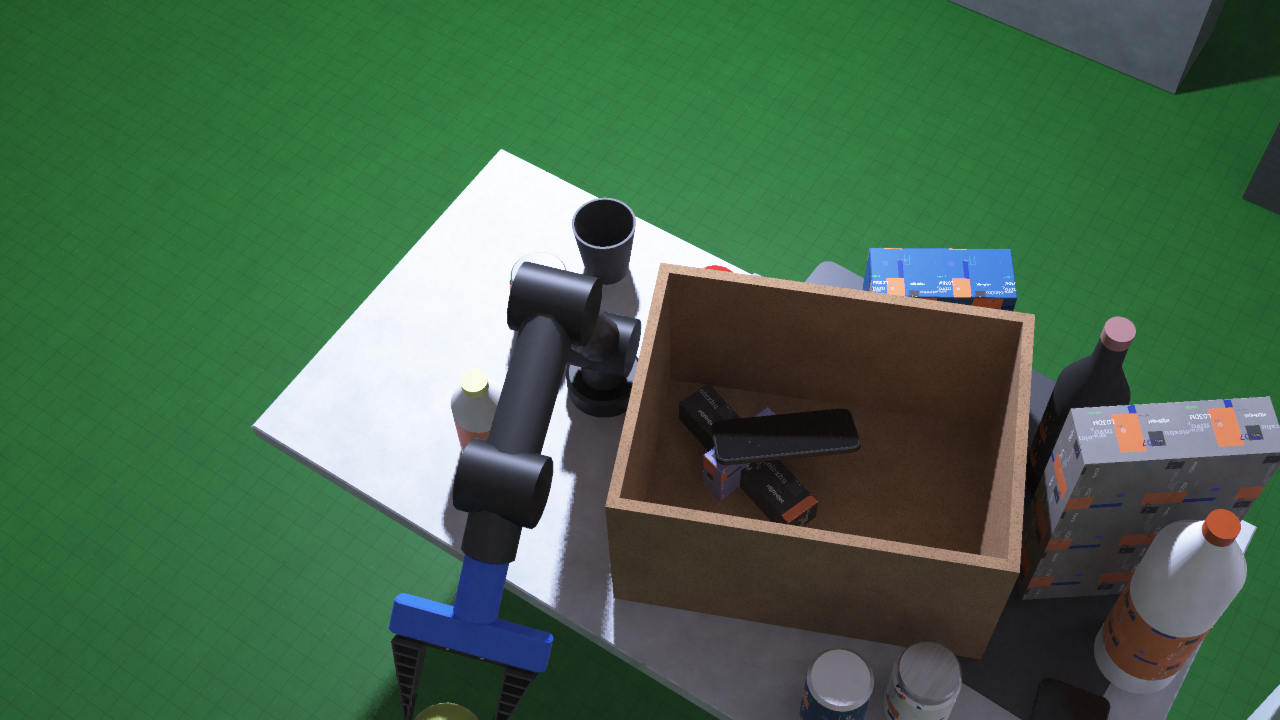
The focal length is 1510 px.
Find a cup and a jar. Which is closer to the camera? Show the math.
Cup: pixel (605, 231), depth ≈ 189.2 cm
Jar: pixel (923, 683), depth ≈ 149.2 cm
Comparison: 149.2 < 189.2
Answer: jar
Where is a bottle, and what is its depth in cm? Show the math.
Location: (1171, 602)
Opposite edges: (1135, 570), (1211, 627)
Apparent span = √((1211 - 1135)² + (627 - 570)²) = 95 px
Actual span ≈ 8.5 cm
Distance = focal length · actual span / apparent span = 1510 · 8.5 / 95 = 135.1 cm
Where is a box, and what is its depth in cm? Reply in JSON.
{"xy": [756, 476], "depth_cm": 169.0}
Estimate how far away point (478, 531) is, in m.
1.40
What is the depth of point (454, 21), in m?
3.12
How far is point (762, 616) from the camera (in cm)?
162.5
